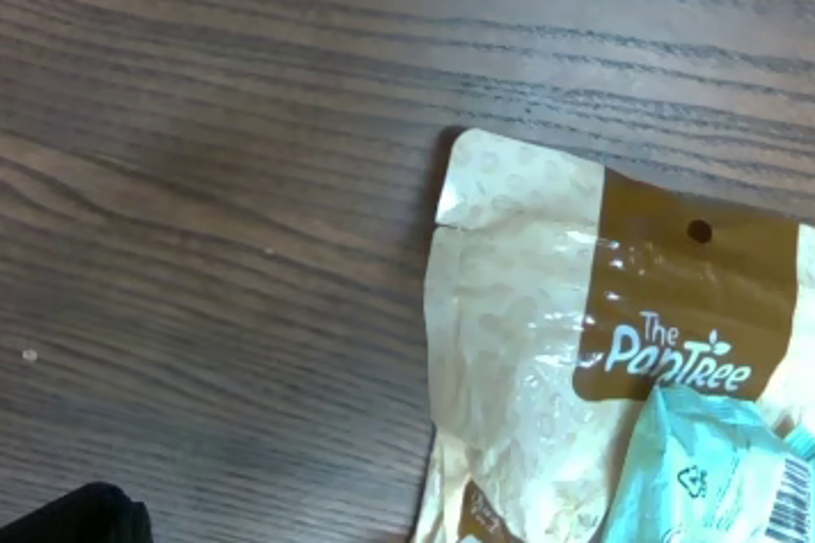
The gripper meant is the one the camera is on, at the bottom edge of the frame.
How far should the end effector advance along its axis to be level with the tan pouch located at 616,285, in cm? 11
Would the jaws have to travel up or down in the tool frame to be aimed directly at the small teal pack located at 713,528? down
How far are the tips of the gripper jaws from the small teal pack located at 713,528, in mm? 125
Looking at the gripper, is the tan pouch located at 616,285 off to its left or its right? right
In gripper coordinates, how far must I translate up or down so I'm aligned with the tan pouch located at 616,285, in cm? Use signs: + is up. -2
